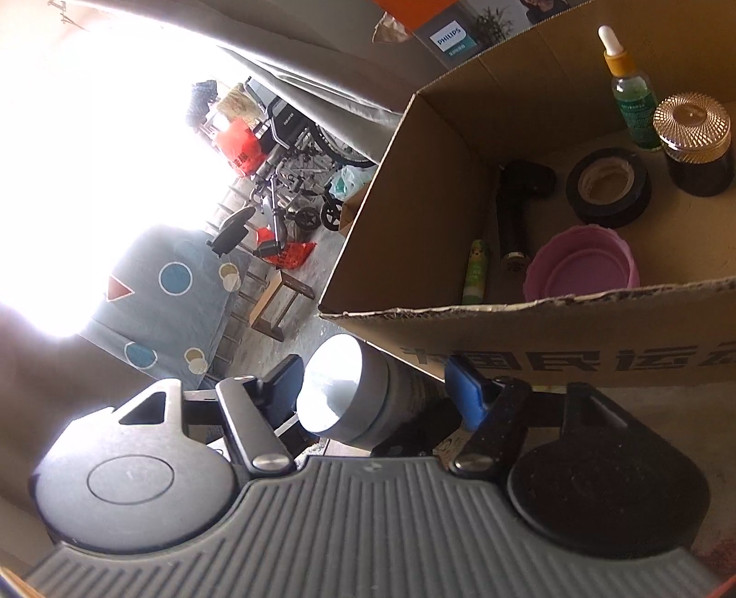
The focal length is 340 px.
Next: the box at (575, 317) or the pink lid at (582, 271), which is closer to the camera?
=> the box
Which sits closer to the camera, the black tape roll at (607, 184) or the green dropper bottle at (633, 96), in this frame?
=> the green dropper bottle
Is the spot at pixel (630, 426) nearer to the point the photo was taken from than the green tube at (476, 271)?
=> yep
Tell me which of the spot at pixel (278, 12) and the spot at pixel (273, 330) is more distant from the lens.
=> the spot at pixel (273, 330)
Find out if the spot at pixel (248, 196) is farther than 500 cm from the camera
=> nope
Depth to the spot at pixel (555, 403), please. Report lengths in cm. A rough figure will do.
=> 8 cm
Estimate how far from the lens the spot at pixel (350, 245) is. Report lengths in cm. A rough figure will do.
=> 21 cm
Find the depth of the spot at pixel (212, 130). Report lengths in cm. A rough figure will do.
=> 199 cm
